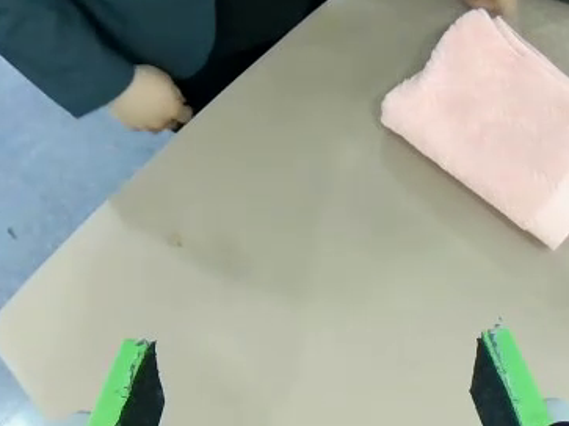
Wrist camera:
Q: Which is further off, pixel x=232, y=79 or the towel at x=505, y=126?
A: pixel x=232, y=79
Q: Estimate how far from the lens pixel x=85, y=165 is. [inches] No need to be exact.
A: 68 inches
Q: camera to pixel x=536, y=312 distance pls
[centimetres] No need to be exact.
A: 59 centimetres
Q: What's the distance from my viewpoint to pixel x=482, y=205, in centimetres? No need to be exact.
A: 63 centimetres
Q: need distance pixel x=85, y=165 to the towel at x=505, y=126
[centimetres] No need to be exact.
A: 142 centimetres
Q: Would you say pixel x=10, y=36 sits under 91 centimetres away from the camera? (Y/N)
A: Y
